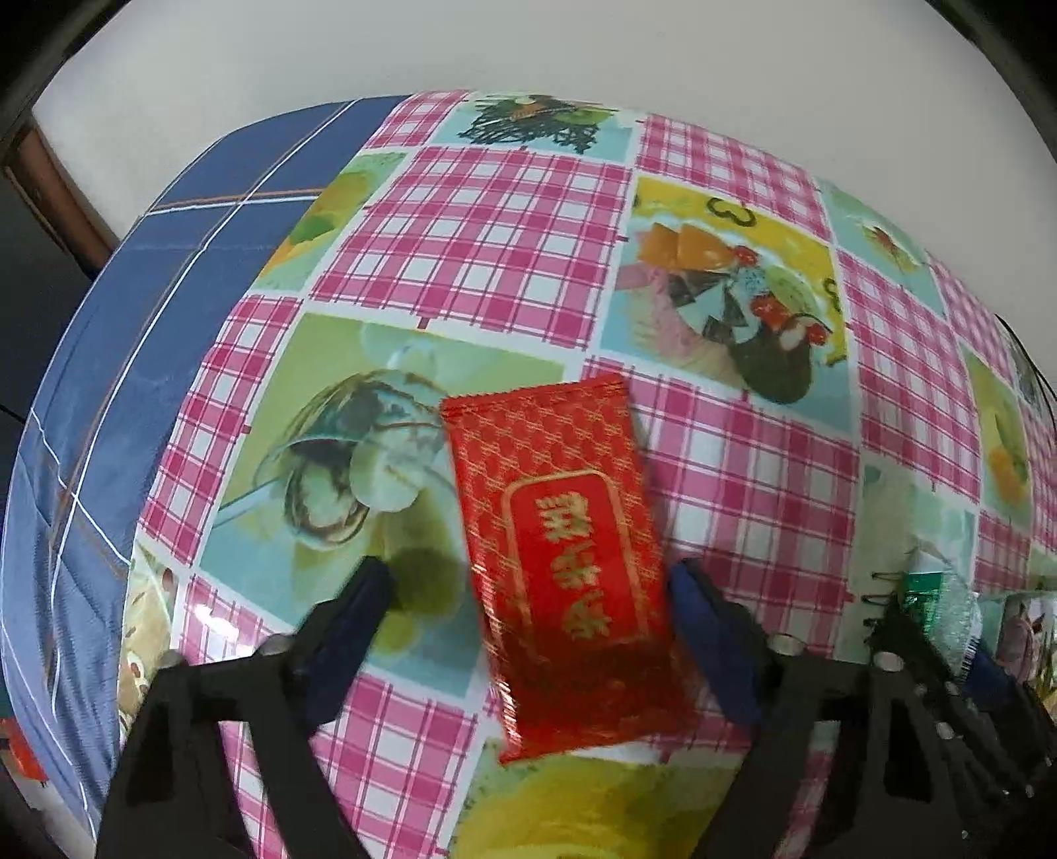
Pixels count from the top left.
For a 2.8 centimeters opening, is the red gold-lettered snack packet narrow enough? True or false?
False.
Estimate the distance between the camera and the red gold-lettered snack packet. [cm]
I'd say 11.0 centimeters.
